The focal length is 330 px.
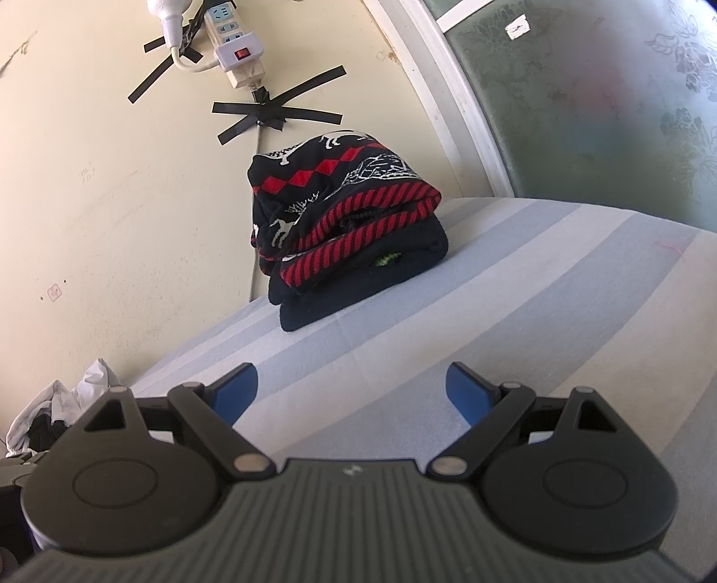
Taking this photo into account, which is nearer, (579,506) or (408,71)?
(579,506)

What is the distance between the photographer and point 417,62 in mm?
421

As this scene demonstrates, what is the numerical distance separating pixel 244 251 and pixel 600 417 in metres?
0.446

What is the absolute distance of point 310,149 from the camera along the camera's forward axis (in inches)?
10.44

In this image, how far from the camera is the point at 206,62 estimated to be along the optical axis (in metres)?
0.335

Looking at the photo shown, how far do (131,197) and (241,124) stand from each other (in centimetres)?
19.2

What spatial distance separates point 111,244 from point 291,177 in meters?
0.320

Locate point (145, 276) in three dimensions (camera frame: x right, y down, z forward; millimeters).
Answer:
(-307, -40, 406)

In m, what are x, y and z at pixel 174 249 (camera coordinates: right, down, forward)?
(-0.258, -0.077, 0.409)

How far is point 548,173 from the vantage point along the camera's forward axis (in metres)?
0.417

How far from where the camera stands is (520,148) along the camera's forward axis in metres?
0.431

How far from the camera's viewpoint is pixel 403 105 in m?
0.438

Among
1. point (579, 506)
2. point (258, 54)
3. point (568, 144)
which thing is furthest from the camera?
point (568, 144)

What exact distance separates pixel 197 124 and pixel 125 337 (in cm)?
33.1

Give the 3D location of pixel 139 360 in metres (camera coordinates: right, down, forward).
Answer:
(-0.345, 0.088, 0.436)

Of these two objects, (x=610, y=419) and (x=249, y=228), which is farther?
(x=249, y=228)

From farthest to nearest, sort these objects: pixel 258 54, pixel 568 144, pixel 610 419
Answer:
pixel 568 144 → pixel 258 54 → pixel 610 419

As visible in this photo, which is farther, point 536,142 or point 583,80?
point 536,142

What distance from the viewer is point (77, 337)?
1.285 feet

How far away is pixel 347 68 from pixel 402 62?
0.091m

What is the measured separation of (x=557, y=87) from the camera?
31.0cm

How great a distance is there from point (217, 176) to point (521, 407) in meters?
0.445

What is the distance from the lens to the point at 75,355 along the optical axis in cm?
39.7
